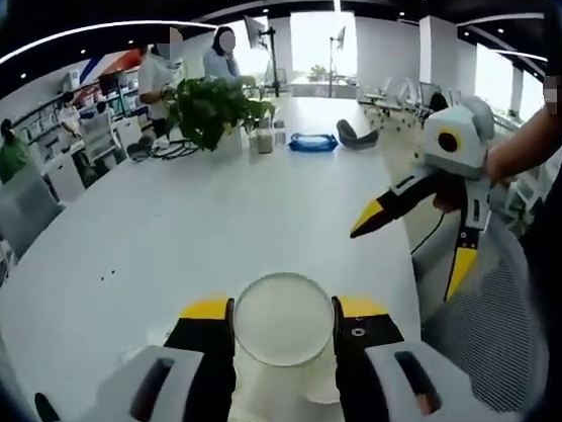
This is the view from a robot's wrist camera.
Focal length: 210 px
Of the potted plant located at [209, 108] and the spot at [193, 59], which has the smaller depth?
potted plant located at [209, 108]
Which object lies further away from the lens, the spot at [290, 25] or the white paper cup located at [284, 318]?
spot at [290, 25]
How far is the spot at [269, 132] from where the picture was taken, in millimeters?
743
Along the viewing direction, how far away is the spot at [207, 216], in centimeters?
49.9
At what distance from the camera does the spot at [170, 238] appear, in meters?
0.441
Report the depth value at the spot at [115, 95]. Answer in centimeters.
273.9
